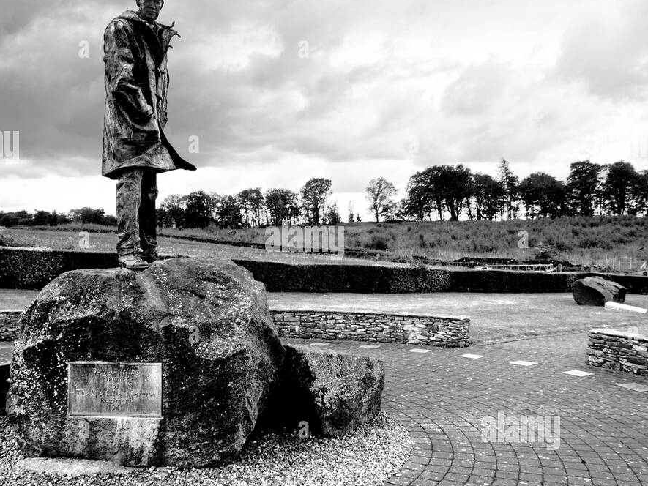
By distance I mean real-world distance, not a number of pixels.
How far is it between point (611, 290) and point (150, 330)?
23.3m

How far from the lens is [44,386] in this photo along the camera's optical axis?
16.0 ft

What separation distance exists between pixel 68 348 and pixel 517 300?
23.9 meters

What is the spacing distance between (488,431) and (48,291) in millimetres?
5285

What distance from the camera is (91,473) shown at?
454cm

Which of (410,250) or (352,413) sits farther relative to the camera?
(410,250)

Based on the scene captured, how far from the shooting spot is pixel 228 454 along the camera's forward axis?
484cm

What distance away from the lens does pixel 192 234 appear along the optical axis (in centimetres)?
4587

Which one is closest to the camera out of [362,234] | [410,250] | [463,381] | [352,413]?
[352,413]

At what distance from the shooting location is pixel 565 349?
12.6 m

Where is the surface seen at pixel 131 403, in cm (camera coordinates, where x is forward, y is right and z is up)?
(483, -184, -154)

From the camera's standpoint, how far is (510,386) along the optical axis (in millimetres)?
8798

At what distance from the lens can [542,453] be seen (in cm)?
561

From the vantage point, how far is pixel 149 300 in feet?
16.6

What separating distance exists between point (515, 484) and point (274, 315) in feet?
32.0

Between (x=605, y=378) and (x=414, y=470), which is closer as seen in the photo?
(x=414, y=470)

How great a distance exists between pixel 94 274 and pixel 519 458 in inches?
191

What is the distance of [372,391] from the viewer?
6.30 meters

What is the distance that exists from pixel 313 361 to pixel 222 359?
136 centimetres

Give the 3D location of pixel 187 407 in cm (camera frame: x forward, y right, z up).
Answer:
(479, -129, -156)

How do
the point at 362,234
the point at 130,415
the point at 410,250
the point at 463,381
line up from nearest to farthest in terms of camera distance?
the point at 130,415 → the point at 463,381 → the point at 410,250 → the point at 362,234

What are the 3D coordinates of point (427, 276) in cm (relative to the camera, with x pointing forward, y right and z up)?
(2814, 552, -183)
